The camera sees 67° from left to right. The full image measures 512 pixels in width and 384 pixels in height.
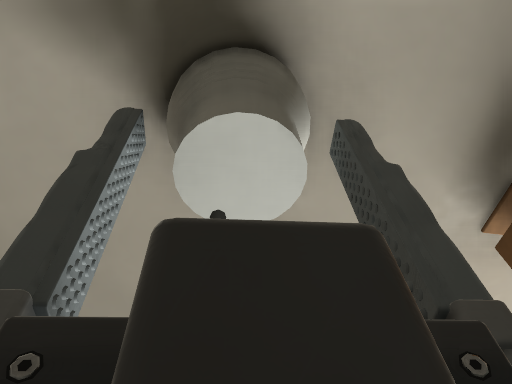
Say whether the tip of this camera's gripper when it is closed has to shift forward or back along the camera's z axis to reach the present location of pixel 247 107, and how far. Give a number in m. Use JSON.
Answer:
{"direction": "back", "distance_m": 0.028}

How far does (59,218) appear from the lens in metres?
0.096

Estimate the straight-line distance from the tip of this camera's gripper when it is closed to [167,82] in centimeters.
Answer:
4.6

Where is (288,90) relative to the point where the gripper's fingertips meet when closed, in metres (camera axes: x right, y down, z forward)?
(0.021, -0.017, -0.001)

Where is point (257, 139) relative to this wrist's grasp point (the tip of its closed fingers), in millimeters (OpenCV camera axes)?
(7, 7, -26)

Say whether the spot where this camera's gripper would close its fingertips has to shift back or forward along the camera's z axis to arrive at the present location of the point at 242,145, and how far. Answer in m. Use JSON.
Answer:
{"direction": "back", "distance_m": 0.025}

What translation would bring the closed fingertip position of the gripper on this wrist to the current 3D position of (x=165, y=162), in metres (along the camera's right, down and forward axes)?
(-0.042, 0.010, 0.040)

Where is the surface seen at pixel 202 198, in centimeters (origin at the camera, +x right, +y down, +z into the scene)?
(-2.1, 0.3, 15.4)

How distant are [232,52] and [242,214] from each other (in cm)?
7.1

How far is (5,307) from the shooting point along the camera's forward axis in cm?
7.1

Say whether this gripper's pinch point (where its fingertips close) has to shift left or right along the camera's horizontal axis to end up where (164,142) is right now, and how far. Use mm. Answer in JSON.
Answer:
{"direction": "left", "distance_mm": 41}

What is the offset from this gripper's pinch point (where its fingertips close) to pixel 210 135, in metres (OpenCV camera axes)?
(-0.010, 0.006, -0.028)

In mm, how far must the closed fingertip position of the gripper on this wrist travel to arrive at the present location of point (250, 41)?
43

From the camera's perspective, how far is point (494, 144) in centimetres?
21.1

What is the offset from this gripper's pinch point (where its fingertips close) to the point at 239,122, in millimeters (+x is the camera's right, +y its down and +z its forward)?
(1, 1, -30)

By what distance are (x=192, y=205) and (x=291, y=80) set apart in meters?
0.069

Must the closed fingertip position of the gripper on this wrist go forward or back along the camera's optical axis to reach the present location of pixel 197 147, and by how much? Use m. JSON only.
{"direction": "back", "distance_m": 0.025}

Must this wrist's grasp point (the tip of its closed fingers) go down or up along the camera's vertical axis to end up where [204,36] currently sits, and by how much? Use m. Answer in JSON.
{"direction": "up", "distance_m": 0.043}

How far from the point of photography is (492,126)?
20.5 cm

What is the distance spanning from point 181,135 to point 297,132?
4.5 cm
